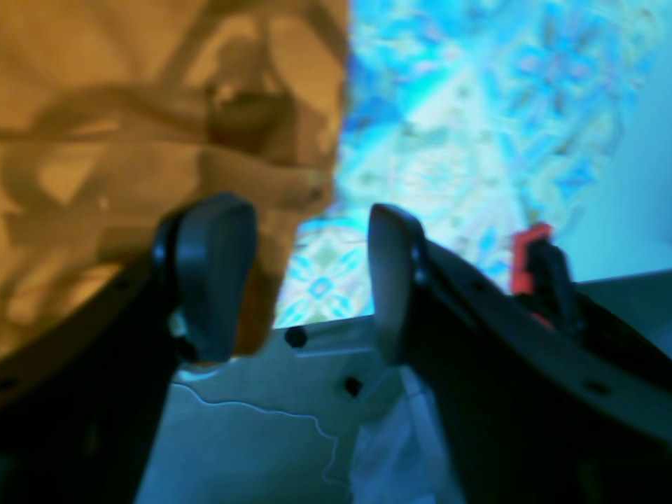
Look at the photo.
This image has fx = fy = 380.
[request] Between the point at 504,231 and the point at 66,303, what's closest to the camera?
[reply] point at 66,303
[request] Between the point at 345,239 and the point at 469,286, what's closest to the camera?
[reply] point at 469,286
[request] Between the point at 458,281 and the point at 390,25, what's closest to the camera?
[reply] point at 458,281
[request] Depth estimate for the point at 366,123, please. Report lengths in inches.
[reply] 7.6
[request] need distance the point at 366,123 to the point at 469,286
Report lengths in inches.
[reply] 5.3
